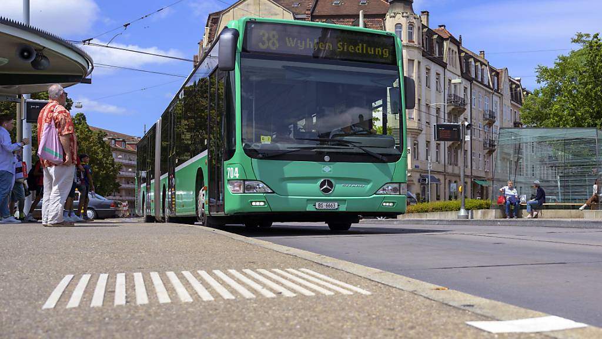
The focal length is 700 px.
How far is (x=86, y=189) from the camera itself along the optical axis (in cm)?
1639

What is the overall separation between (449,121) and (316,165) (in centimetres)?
5948

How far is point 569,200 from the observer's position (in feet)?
84.1

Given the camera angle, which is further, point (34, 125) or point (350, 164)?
point (34, 125)

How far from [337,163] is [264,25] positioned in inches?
97.0

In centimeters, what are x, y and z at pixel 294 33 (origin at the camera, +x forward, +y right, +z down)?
(1105, -11, -215)

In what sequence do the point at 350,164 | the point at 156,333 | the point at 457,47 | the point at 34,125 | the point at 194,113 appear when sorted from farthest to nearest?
the point at 457,47 → the point at 34,125 → the point at 194,113 → the point at 350,164 → the point at 156,333

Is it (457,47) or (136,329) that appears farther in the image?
(457,47)

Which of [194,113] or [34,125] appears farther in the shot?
[34,125]

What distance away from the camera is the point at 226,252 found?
6449mm

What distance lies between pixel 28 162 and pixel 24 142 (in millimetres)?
12513

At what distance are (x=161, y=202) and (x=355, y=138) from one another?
33.4 feet

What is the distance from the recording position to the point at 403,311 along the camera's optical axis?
339 cm

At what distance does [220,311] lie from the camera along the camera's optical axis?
10.9 feet

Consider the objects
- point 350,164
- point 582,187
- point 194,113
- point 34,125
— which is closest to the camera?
point 350,164

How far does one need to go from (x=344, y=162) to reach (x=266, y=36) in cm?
231

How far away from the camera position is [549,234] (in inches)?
478

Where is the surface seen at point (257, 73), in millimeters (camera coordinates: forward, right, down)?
(10719, -675, -1472)

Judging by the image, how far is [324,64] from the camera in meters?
11.1

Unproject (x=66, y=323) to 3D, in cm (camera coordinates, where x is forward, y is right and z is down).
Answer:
(308, -104, 68)

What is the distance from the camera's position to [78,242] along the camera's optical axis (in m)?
7.40

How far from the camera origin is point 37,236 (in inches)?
332

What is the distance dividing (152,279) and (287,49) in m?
7.05
